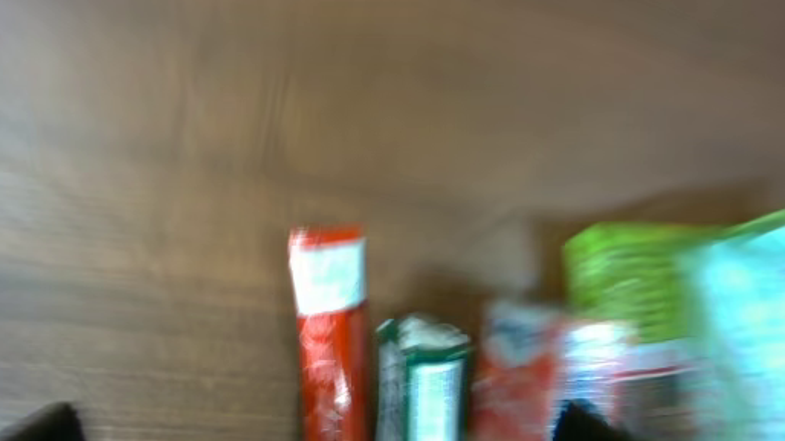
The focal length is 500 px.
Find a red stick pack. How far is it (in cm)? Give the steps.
Pixel: (326, 251)
Opposite edges: (303, 378), (366, 376)
Size in the image = √((366 − 303)² + (378 − 376)²) = 63 px
Physical size ≈ 2.8 cm
Depth = focal length × physical size ÷ size in the image = 500 × 2.8 ÷ 63 = 22.2 cm
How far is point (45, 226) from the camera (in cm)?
19.4
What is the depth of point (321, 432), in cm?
21.8
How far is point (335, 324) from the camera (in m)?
0.216
